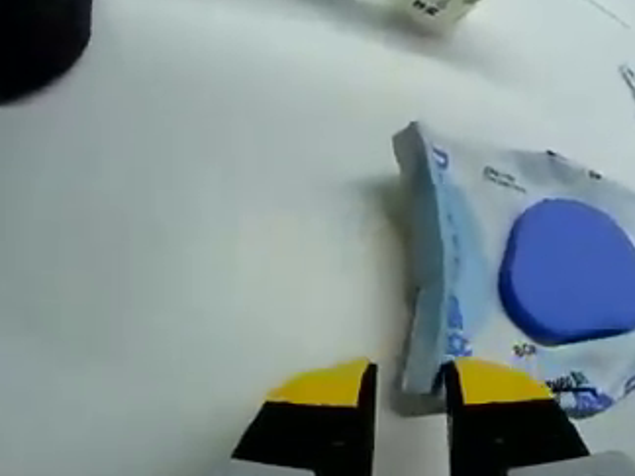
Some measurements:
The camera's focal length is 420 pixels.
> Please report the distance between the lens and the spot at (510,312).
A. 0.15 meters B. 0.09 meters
A
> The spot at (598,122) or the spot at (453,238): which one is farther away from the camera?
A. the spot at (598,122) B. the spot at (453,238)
A
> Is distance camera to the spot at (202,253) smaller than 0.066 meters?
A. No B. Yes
A
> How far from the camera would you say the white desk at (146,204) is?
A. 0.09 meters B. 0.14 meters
B
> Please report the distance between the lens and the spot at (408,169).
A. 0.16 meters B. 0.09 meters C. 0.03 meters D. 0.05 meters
A
